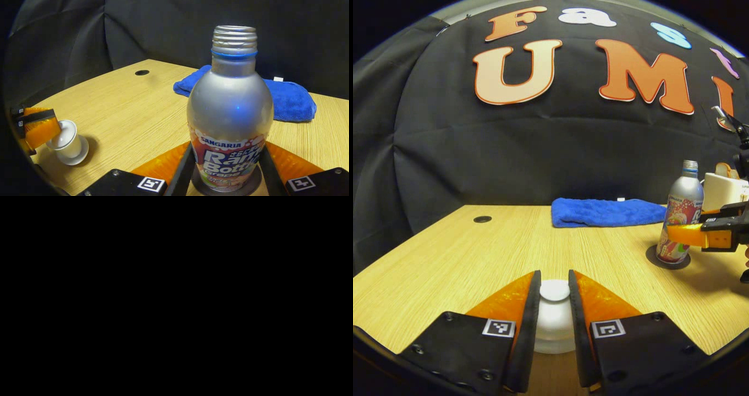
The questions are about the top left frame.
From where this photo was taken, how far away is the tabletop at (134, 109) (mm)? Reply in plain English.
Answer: Relative to the camera, the tabletop at (134, 109) sits at a depth of 316 mm.
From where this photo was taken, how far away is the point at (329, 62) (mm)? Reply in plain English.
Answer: Relative to the camera, the point at (329, 62) sits at a depth of 187 mm.
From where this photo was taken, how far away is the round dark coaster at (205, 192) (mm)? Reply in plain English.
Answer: Relative to the camera, the round dark coaster at (205, 192) sits at a depth of 141 mm.
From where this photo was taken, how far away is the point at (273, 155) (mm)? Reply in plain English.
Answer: Relative to the camera, the point at (273, 155) sits at a depth of 99 mm.
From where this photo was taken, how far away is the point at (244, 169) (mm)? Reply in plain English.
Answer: Relative to the camera, the point at (244, 169) sits at a depth of 102 mm.
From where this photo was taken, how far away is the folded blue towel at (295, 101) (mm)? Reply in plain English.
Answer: Relative to the camera, the folded blue towel at (295, 101) sits at a depth of 215 mm.
